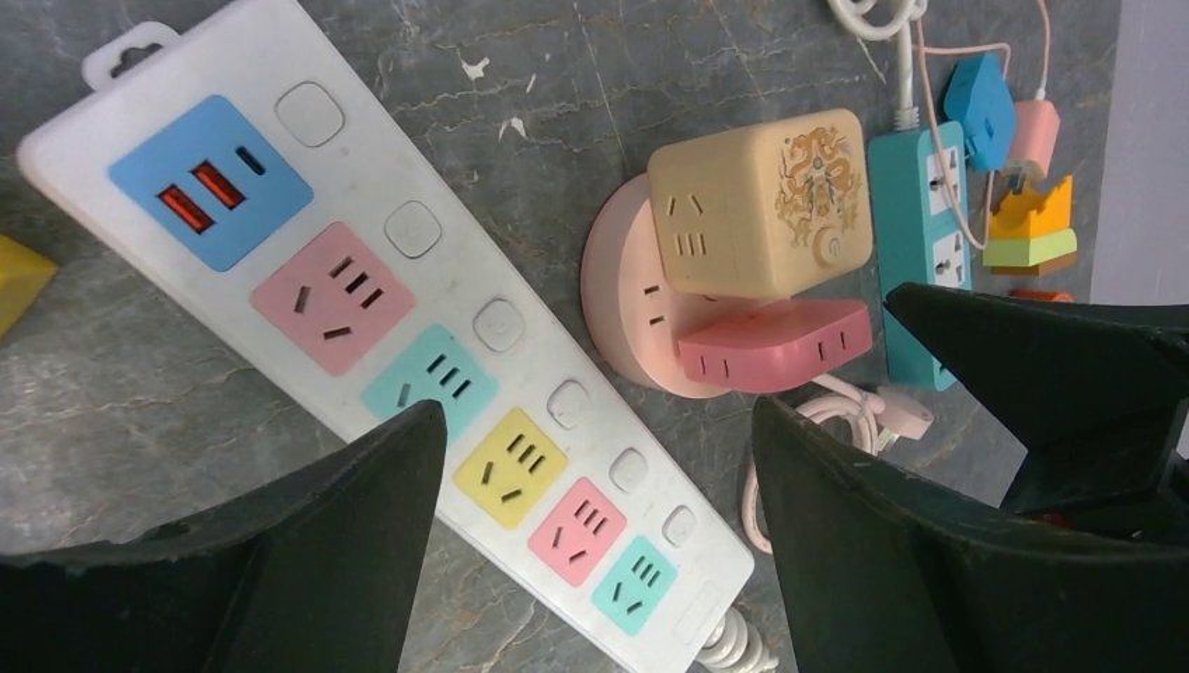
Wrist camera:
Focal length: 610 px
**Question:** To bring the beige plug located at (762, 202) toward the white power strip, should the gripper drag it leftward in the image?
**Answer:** Yes.

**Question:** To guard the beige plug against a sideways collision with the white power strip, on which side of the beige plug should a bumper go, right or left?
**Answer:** Left.

